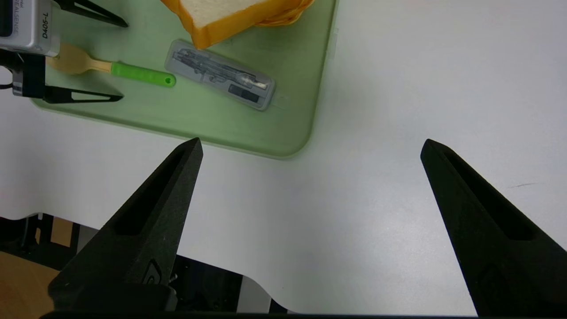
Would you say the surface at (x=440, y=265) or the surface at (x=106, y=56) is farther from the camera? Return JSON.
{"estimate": "surface at (x=106, y=56)"}
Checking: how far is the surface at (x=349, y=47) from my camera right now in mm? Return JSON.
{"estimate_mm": 287}
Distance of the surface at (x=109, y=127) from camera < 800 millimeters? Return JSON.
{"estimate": true}
